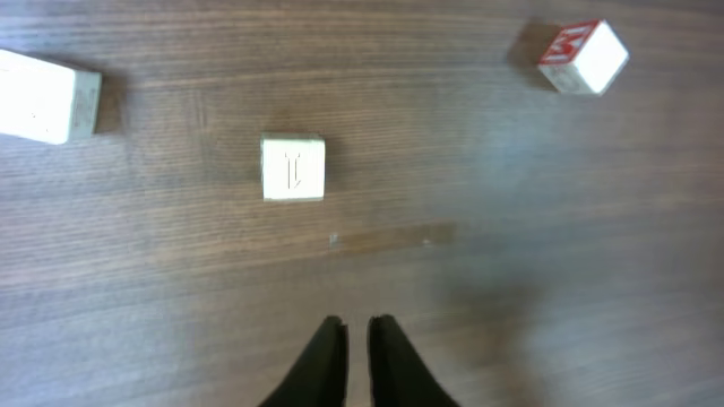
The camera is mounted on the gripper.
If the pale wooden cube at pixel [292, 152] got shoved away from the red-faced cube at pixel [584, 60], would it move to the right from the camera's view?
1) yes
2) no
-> 2
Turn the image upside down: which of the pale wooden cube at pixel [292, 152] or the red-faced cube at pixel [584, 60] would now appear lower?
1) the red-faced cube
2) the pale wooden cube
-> 1
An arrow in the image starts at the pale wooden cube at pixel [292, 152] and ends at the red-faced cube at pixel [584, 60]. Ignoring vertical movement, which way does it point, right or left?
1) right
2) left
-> 1
